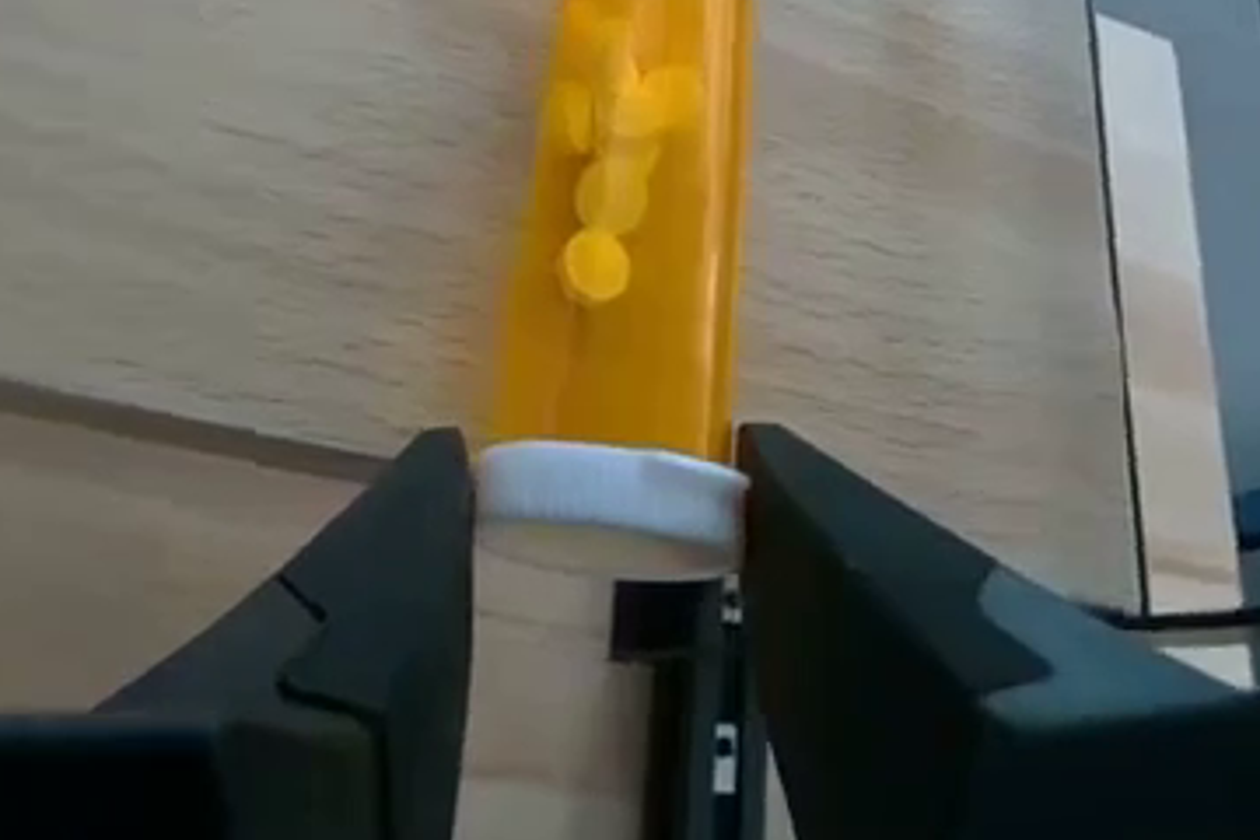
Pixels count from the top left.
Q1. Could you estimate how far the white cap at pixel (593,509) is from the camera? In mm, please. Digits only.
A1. 90

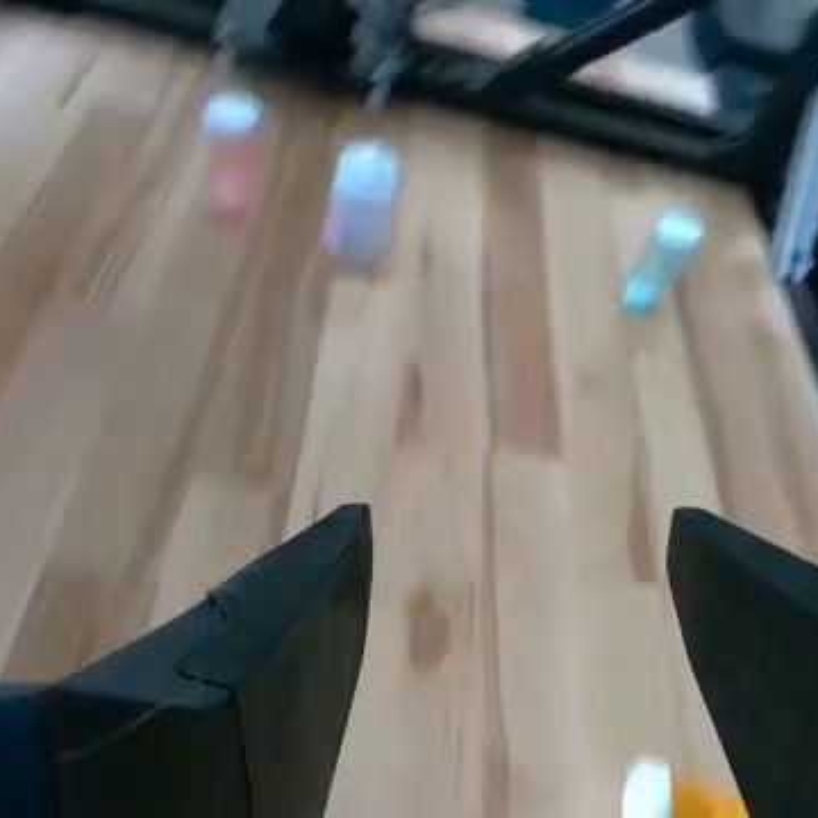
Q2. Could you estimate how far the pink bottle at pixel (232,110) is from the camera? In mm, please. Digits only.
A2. 382

